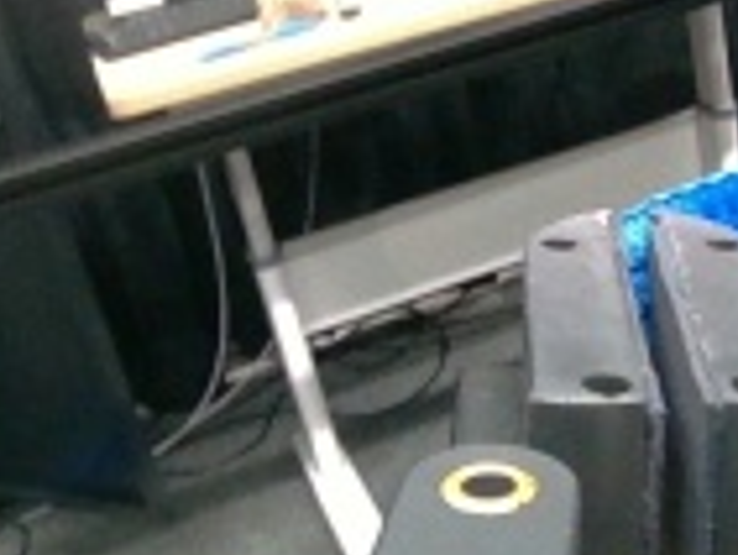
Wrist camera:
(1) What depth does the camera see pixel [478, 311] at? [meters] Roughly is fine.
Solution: 2.1 metres.
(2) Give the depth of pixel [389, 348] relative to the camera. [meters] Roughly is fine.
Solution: 2.1 metres.
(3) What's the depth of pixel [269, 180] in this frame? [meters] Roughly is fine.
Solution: 1.9 metres.
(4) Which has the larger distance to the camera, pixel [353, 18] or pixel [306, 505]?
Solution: Pixel [306, 505].
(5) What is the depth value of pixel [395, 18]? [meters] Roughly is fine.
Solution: 1.2 metres.
